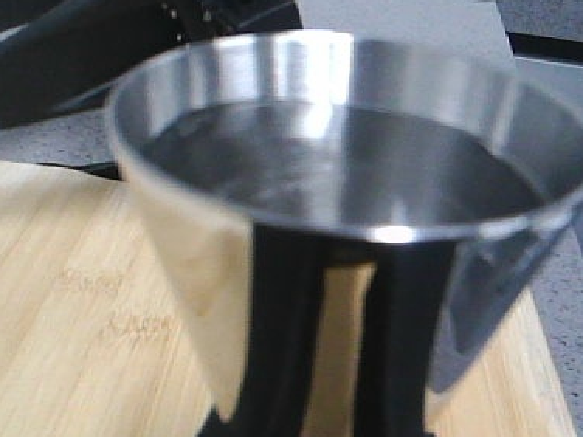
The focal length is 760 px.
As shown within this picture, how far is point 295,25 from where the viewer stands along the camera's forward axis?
229mm

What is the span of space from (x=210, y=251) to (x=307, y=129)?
44mm

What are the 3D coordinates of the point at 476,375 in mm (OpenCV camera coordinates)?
(56, 48, 229)

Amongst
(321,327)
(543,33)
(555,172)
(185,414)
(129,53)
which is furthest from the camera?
(543,33)

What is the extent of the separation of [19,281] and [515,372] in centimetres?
15.8

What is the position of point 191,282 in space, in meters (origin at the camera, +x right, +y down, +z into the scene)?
(-0.009, 0.006, 0.068)

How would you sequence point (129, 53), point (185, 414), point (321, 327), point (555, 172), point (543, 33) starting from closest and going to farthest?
point (321, 327)
point (555, 172)
point (185, 414)
point (129, 53)
point (543, 33)

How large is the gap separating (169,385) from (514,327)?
0.114 metres

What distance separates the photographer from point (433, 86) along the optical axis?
0.334 ft

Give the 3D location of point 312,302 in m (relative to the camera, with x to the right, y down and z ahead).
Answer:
(0.002, 0.007, 0.060)

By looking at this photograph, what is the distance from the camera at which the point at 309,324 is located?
6.2cm

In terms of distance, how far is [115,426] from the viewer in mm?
201

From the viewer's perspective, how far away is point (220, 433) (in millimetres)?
87

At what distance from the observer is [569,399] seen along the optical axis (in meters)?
0.252

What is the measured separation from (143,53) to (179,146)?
0.163 m

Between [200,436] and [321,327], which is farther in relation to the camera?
[200,436]

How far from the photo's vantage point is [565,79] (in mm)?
733

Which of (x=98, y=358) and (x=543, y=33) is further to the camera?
(x=543, y=33)

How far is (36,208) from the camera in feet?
0.932

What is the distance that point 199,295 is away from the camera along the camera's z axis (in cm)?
6.9

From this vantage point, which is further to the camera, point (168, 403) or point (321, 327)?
point (168, 403)

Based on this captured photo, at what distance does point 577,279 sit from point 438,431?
132mm
